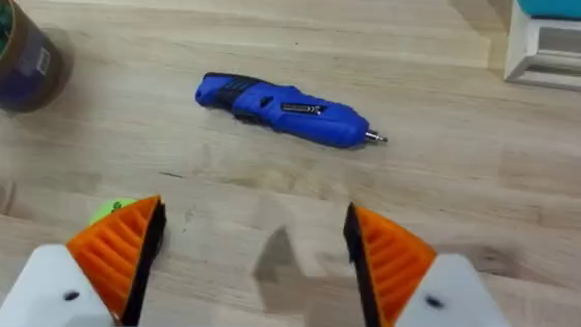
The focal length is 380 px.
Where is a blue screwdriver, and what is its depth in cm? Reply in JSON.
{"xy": [270, 104], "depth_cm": 42.9}
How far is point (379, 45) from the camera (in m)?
0.463
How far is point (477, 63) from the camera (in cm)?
43.7
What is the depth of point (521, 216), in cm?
39.4
